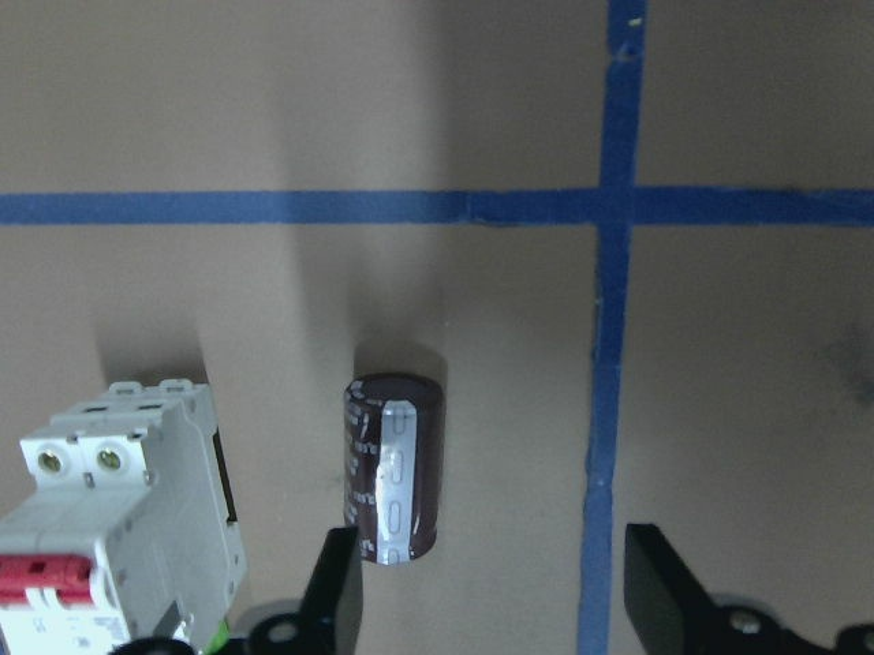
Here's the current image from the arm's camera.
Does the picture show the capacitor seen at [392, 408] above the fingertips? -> Yes.
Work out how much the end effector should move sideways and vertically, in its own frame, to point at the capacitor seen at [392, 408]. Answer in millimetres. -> The sideways and vertical offset from the gripper's axis to the capacitor seen at [392, 408] is 26 millimetres left and 34 millimetres up.
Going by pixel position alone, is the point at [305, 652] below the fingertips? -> Yes.
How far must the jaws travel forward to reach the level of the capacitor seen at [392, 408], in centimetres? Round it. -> 2 centimetres more.
